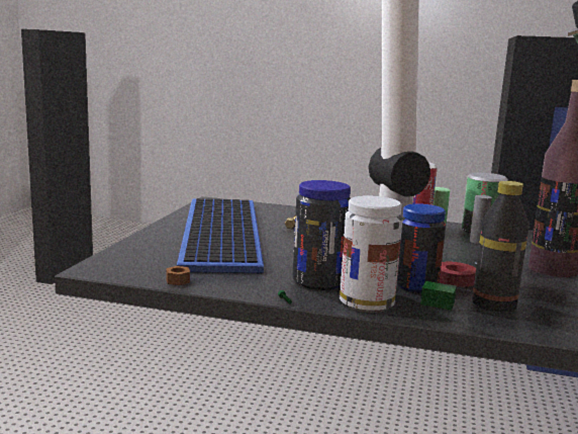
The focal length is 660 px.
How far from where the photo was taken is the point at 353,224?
0.84 m

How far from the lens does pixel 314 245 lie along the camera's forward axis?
0.91 meters

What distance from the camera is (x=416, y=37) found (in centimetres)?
97.4

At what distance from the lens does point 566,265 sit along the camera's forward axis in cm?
103.6

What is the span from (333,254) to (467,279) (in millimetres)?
212

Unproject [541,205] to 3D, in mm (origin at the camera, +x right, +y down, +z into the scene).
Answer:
(398, -17, 1044)

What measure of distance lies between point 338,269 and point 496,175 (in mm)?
505

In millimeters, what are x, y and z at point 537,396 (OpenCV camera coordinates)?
(949, 685, 2519)

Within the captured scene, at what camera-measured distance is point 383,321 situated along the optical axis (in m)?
0.83

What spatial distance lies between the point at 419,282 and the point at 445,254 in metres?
0.22

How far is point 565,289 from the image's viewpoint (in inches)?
38.73

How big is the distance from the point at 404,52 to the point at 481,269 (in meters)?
0.33

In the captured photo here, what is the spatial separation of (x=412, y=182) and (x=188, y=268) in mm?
366

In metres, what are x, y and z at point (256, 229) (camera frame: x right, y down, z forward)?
(-0.059, 0.022, 1.180)

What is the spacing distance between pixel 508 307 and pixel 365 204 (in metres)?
0.25

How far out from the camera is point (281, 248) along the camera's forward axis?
1120 millimetres

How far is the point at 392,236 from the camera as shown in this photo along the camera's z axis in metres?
0.83

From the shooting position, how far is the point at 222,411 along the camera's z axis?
7.540 ft
